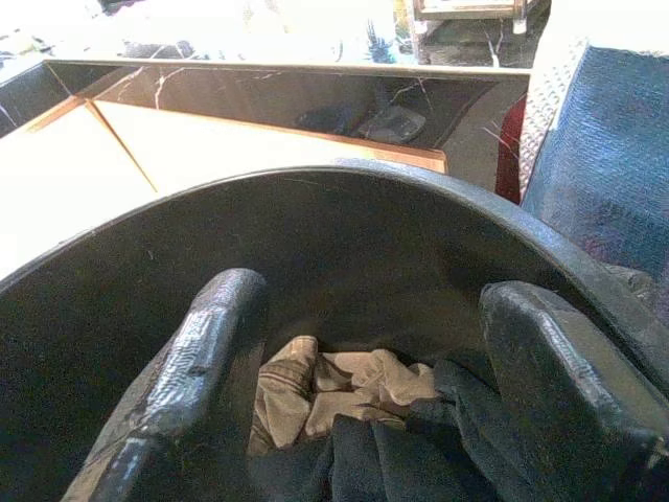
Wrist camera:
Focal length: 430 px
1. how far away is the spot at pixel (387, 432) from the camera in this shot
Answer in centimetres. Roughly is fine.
It's roughly 21 cm from the lens.
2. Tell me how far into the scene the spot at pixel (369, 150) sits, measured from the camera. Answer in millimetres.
Looks like 535 mm.
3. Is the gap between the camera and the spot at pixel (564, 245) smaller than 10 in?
yes
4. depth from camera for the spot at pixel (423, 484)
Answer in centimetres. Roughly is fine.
Looks like 18 cm.
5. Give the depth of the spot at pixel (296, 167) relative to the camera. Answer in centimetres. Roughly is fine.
Maybe 20 cm.
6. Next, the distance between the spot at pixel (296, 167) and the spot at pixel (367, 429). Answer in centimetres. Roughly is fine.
The distance is about 14 cm.
